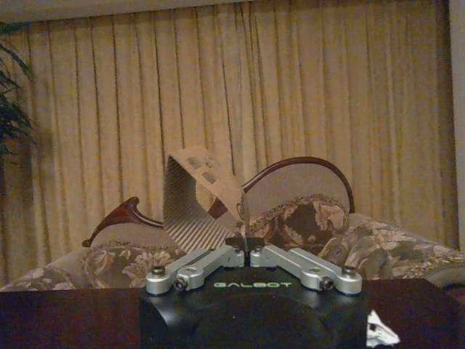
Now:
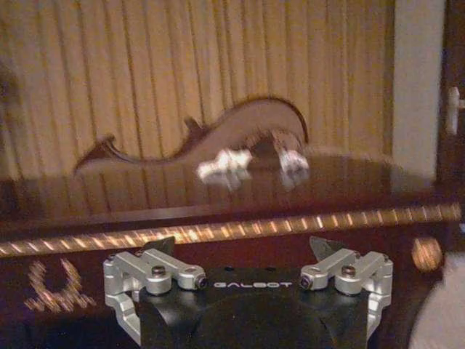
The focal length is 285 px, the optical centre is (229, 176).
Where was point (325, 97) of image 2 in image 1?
[370, 154]
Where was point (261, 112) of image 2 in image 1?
[299, 175]
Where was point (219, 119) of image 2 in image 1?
[252, 179]
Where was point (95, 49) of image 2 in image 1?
[128, 106]
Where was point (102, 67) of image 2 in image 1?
[133, 124]
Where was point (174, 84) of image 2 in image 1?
[205, 141]
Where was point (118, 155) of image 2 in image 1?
[141, 218]
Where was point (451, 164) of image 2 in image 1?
out of view
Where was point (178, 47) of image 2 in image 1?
[210, 103]
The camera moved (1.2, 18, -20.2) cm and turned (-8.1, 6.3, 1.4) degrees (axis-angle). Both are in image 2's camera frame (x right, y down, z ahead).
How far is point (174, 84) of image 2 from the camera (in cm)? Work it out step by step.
Match in image 1: (205, 141)
Lens distortion: small
Corrected for the turn = (205, 141) rotated by (8.1, -6.3, -1.4) degrees = (170, 99)
Parallax in y = 99 − 84 = 15 px
Pixels from centre = 99 − 176 = -77 px
Depth = (focal length × move down − pixels from centre × move ahead) / parallax = (285 × 18 − (-77) × (-20.2)) / 15 = (5130 − 1555.4) / 15 = 3574.6 / 15 = 238.3 cm
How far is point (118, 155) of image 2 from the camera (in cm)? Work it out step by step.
Match in image 1: (141, 218)
Lens distortion: small
Corrected for the turn = (141, 218) rotated by (8.1, -6.3, -1.4) degrees = (107, 181)
Parallax in y = 181 − 155 = 26 px
Pixels from centre = 181 − 176 = 5 px
Depth = (focal length × move down − pixels from centre × move ahead) / parallax = (285 × 18 − 5 × (-20.2)) / 26 = (5130 − (-101)) / 26 = 5231 / 26 = 201.2 cm
